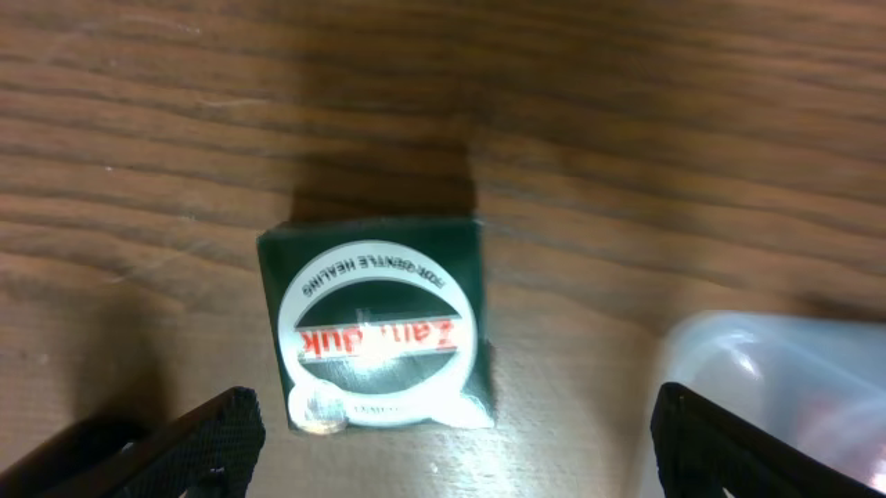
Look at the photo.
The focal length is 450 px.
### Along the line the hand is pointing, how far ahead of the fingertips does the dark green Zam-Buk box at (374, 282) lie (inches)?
1.4 inches

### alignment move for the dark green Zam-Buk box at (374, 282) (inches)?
Left by 0.8 inches; up by 0.4 inches

